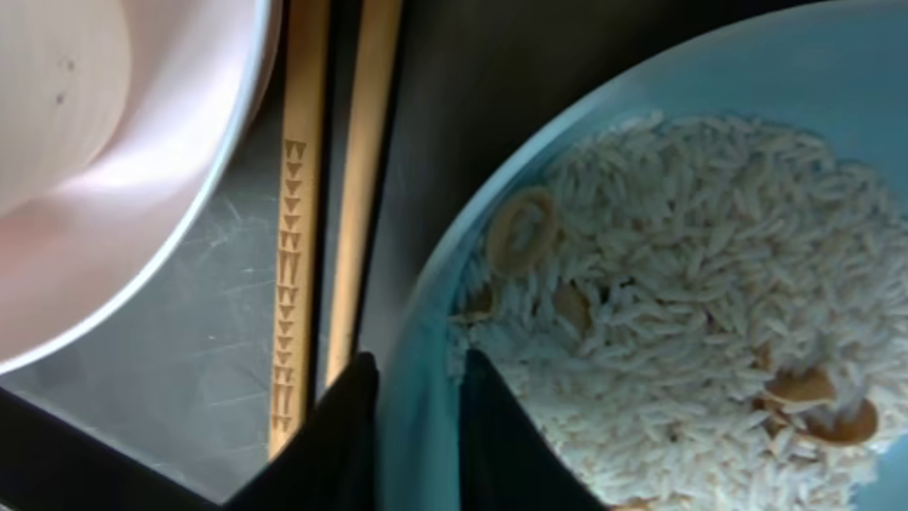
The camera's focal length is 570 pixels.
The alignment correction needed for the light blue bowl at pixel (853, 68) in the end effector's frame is 2.8 in to the right and 2.1 in up.
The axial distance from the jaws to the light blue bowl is 0.8 in.
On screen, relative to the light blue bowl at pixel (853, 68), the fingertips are lower.
